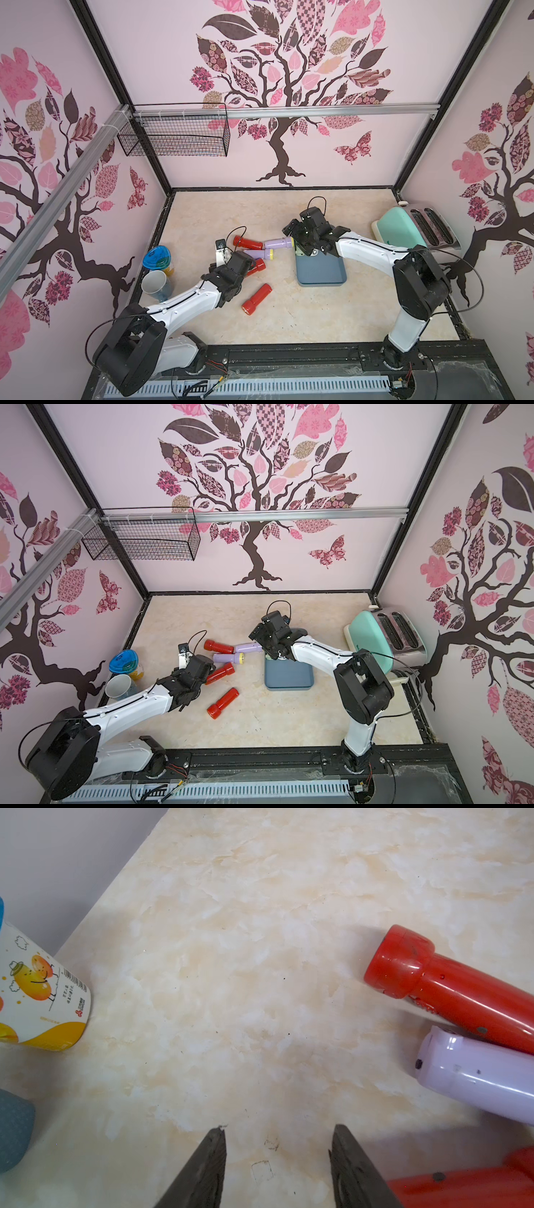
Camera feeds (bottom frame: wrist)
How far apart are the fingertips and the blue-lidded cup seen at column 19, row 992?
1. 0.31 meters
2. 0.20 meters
2. 0.20 meters
